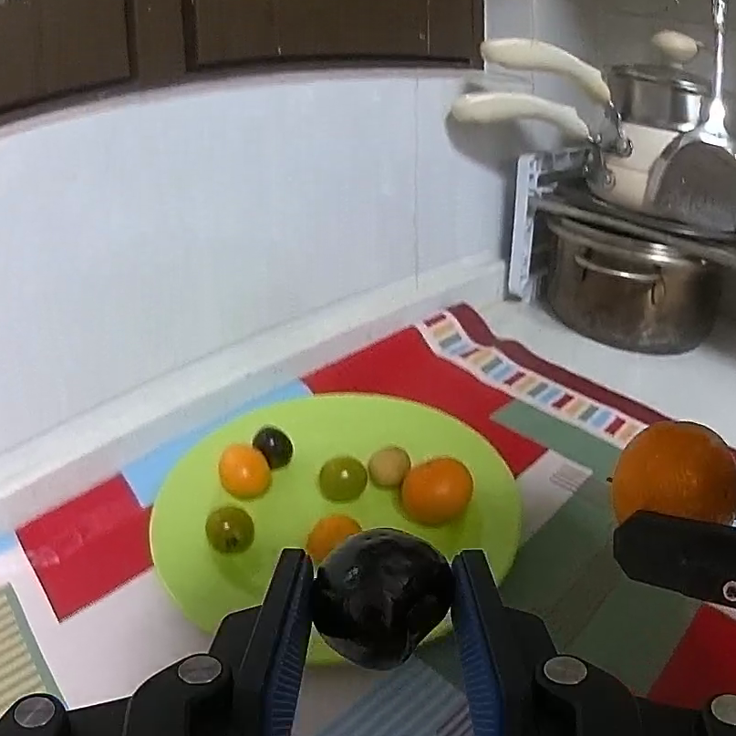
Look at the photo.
Input: Photographed from the same distance, which would take up more pixels in the image, the steel pot @ x=638, y=295 or the dark fruit @ x=385, y=587? Answer in JSON.
Output: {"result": "the steel pot"}
Input: Could the gripper sweep through the whole left half of the photo and hit the steel pot @ x=638, y=295? Answer in JSON.
Output: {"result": "no"}
Input: For someone behind the camera facing the same way, is the lime green plate @ x=212, y=584 on their left-hand side? Answer in JSON.
Output: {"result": "yes"}
Input: Which image half, left or right, should the arm drop a lid in so it shares a side with the steel pot @ x=638, y=295? Answer in JSON.
Output: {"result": "right"}
